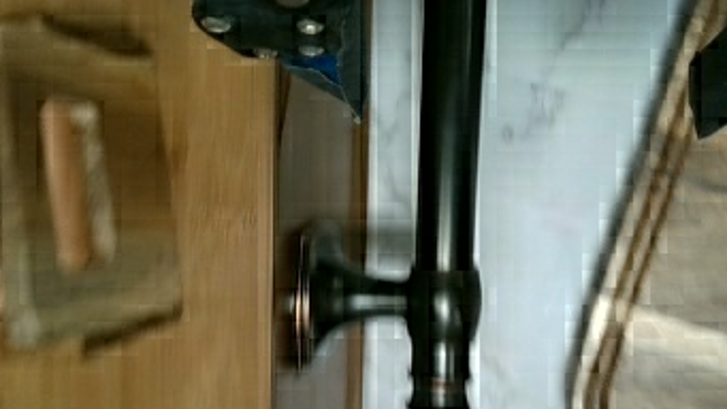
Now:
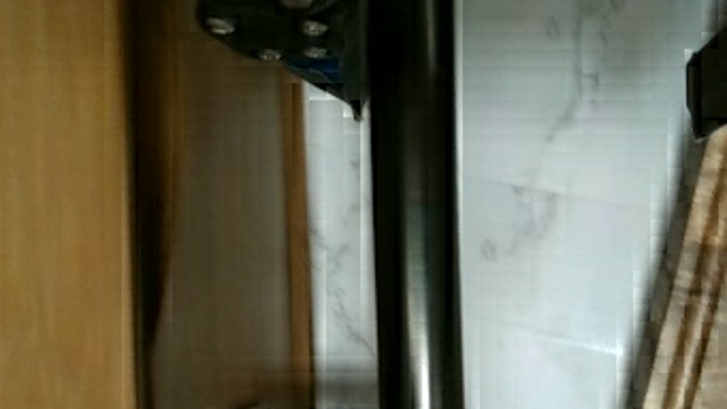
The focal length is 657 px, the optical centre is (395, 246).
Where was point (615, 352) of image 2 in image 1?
[596, 219]
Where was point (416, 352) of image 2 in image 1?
[447, 179]
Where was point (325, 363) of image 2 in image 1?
[373, 214]
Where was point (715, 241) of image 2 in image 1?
[678, 132]
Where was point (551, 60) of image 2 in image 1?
out of view
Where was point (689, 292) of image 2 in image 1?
[655, 172]
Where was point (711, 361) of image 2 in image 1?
[666, 227]
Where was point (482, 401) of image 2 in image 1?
[491, 251]
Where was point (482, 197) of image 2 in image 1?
[505, 91]
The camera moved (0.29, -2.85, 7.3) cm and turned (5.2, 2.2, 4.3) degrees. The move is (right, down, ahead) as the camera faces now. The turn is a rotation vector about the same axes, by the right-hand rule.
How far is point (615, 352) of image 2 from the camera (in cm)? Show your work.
Same point in image 1: (596, 219)
Lens distortion: small
Without the rotation = (596, 219) rotated by (-5.2, -2.2, -4.3) degrees = (568, 265)
Parallax in y = 265 - 352 = -87 px
Pixels from centre = 265 - 246 = 19 px
Depth = (focal length * move down - pixels from centre * move ahead) / parallax = (657 * (-2.85) - 19 * 7.3) / (-87) = (-1872.45 - 138.7) / (-87) = -2011.15 / (-87) = 23.1 cm
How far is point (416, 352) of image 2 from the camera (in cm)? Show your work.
Same point in image 1: (447, 179)
Lens distortion: small
Without the rotation = (447, 179) rotated by (-5.2, -2.2, -4.3) degrees = (419, 236)
Parallax in y = 236 - 352 = -116 px
Pixels from centre = 236 - 246 = -10 px
Depth = (focal length * move down - pixels from centre * move ahead) / parallax = (657 * (-2.85) - (-10) * 7.3) / (-116) = (-1872.45 - (-73)) / (-116) = -1799.45 / (-116) = 15.5 cm
